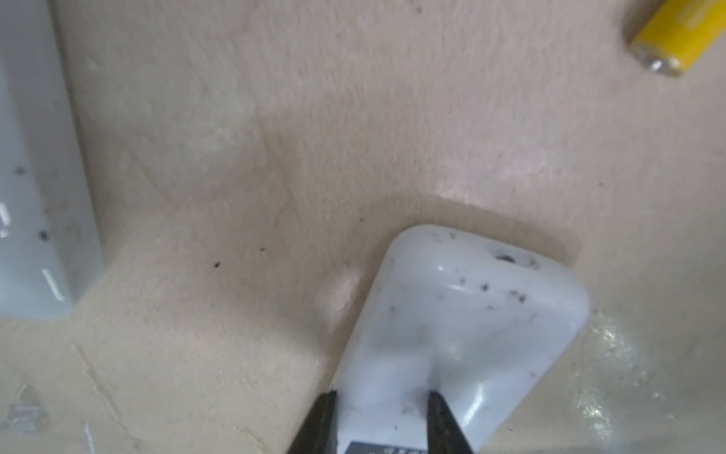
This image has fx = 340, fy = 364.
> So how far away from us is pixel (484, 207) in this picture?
Pixel (484, 207) has a depth from the camera of 79 mm.
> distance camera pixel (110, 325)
Pixel (110, 325) is at a depth of 96 mm.
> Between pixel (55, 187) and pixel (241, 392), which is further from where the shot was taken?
Of pixel (241, 392) and pixel (55, 187), the more remote from the camera is pixel (241, 392).
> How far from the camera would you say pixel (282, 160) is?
The image puts pixel (282, 160) at a depth of 72 mm.
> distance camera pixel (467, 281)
From the lens, pixel (467, 281) is about 72 mm away.
